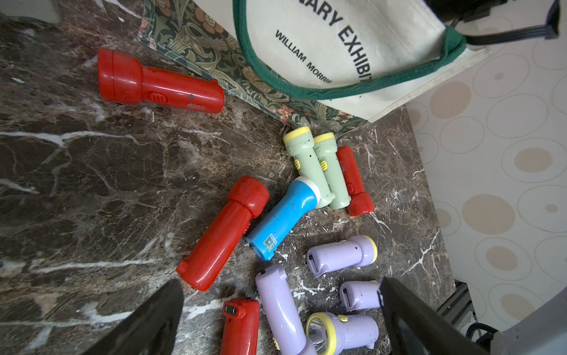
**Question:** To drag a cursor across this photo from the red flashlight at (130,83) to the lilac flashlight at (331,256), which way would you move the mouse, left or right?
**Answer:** right

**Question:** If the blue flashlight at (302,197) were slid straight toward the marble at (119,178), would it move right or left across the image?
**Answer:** left

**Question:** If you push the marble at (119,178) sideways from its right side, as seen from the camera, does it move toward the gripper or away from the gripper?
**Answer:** away from the gripper

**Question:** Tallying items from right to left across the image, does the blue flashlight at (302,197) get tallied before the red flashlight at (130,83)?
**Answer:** yes

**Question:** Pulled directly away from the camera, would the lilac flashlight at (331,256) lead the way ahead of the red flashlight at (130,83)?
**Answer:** yes

